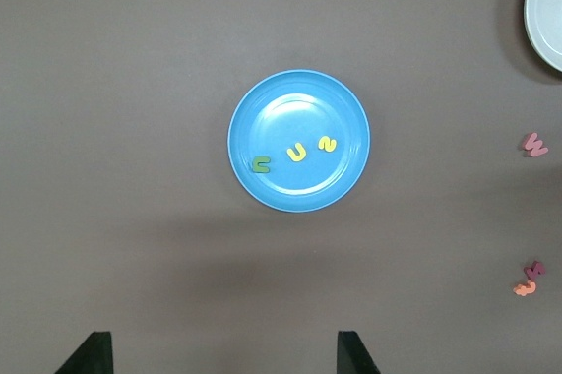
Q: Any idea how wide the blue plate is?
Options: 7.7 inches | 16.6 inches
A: 7.7 inches
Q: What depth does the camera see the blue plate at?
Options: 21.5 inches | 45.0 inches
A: 21.5 inches
